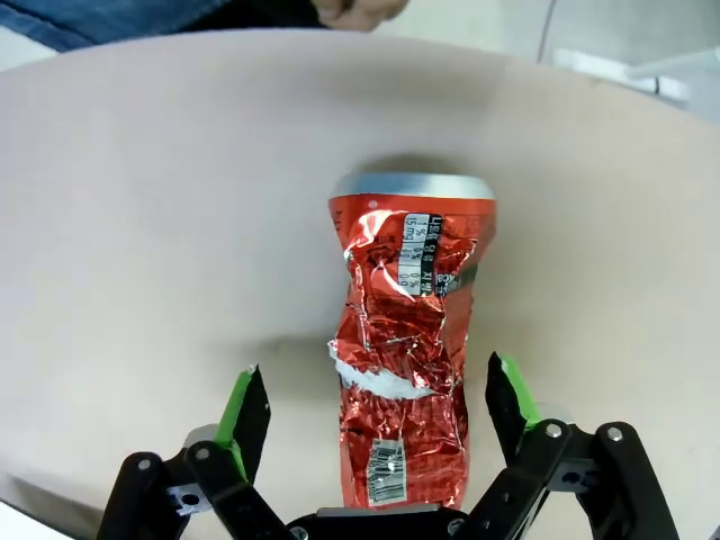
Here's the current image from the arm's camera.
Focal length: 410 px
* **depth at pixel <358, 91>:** 5.5 in.
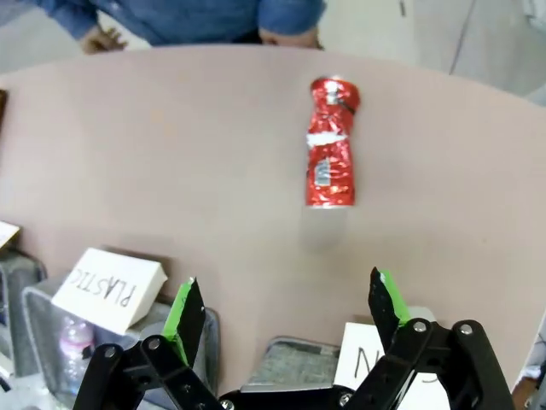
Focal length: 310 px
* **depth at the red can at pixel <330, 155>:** 11.5 in.
